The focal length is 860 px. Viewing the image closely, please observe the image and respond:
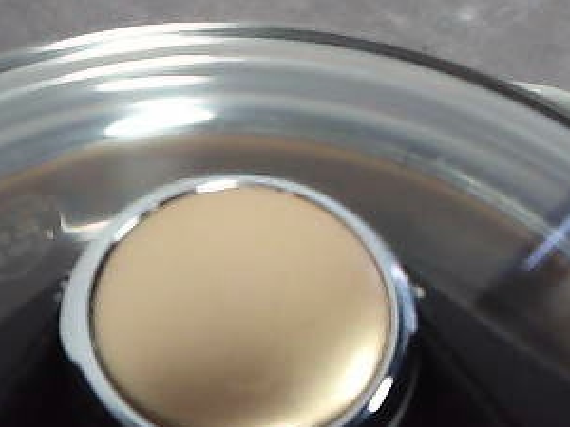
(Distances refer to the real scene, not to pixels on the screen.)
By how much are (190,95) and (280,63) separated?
0.82 inches

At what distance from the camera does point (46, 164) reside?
17.7cm

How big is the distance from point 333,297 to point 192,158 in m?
0.086

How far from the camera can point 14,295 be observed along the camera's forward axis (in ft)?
0.558

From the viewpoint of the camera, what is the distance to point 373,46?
0.619ft

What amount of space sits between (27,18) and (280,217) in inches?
15.20

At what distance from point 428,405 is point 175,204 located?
1.56 inches

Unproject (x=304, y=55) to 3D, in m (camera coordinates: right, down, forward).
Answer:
(0.004, -0.035, 0.187)

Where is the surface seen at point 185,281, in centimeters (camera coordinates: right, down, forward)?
(-1.2, 0.8, 10.3)

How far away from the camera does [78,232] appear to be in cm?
17.4

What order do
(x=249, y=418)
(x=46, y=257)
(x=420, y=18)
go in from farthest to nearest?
(x=420, y=18), (x=46, y=257), (x=249, y=418)

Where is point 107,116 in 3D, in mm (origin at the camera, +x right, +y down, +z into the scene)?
(-38, -21, 181)

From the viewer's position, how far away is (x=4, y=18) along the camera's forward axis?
452 millimetres

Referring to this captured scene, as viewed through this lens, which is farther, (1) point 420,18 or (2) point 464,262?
(1) point 420,18

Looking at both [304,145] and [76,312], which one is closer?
[76,312]

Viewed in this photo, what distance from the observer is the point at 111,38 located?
7.23 inches

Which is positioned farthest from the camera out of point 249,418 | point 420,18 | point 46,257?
point 420,18

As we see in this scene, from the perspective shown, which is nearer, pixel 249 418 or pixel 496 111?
pixel 249 418

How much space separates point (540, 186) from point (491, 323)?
0.096 ft

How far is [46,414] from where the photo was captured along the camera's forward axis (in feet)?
0.346

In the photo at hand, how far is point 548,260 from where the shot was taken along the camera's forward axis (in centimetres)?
17.2

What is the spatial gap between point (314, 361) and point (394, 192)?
0.292ft

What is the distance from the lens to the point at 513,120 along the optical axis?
0.587ft
